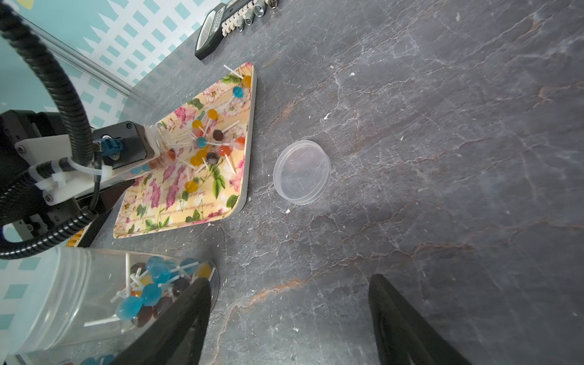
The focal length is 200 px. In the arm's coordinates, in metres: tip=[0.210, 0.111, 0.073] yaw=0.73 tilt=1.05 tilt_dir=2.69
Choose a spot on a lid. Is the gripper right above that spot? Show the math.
Lid: at (303, 164)
Spot straight below the gripper: (338, 292)
Error right in the picture ~ -0.022 m
Error up in the picture ~ 0.100 m
Picture right, in the arm's axes = (cos(yaw), sin(yaw)) = (cos(0.73), sin(0.73)) = (0.745, 0.667)
Picture up, in the arm's axes = (-sin(yaw), cos(yaw)) = (-0.667, 0.745)
Move = error right * picture right + error up * picture up = -0.022 * (0.745, 0.667) + 0.100 * (-0.667, 0.745) = (-0.083, 0.060) m
Goal = tip + move = (0.210, 0.111) + (-0.083, 0.060) = (0.127, 0.171) m
Length of the move = sqrt((-0.083)**2 + 0.060**2) = 0.102 m
Lined up (within 0.02 m)? 0.102 >= 0.02, so no
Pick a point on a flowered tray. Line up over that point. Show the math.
Flowered tray: at (159, 206)
Spot straight below the gripper: (338, 292)
Error right in the picture ~ -0.274 m
Error up in the picture ~ 0.105 m
Picture right, in the arm's axes = (cos(yaw), sin(yaw)) = (cos(0.73), sin(0.73)) = (0.745, 0.667)
Picture up, in the arm's axes = (-sin(yaw), cos(yaw)) = (-0.667, 0.745)
Move = error right * picture right + error up * picture up = -0.274 * (0.745, 0.667) + 0.105 * (-0.667, 0.745) = (-0.274, -0.105) m
Goal = tip + move = (0.210, 0.111) + (-0.274, -0.105) = (-0.064, 0.006) m
Length of the move = sqrt((-0.274)**2 + (-0.105)**2) = 0.293 m
Lined up to begin with (within 0.02 m)? 0.293 >= 0.02, so no
